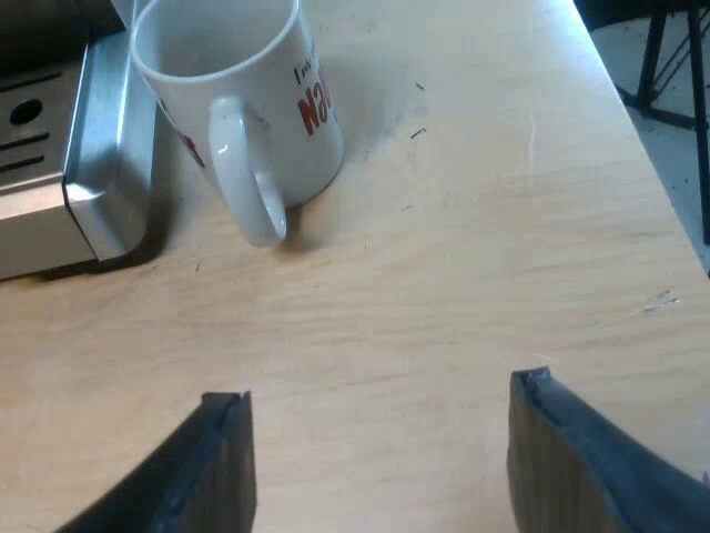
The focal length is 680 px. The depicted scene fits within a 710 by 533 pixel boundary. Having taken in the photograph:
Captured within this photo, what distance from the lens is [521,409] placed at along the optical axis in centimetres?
11.6

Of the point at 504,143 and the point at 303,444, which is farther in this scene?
the point at 504,143

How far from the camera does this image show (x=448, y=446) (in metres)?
0.282

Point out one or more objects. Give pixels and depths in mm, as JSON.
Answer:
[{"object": "white mug", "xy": [239, 111], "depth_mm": 299}, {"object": "espresso machine", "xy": [67, 167], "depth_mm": 336}]

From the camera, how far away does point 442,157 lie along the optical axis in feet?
1.213

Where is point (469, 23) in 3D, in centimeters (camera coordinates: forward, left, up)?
(42.5, -6.5, 15.9)

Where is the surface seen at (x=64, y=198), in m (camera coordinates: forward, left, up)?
(0.330, 0.145, 0.039)

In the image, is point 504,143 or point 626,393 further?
point 504,143

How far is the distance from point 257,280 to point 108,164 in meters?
0.094

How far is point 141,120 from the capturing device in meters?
0.377

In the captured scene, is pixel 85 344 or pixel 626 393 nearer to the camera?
pixel 626 393

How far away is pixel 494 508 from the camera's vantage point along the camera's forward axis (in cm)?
26.5

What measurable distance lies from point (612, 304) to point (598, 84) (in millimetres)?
141

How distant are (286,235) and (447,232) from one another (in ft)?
0.281

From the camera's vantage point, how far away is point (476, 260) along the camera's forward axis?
1.080 ft

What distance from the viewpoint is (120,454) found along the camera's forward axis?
30.9cm

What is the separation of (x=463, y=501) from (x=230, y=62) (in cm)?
25.6

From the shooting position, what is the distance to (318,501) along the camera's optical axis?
280 mm
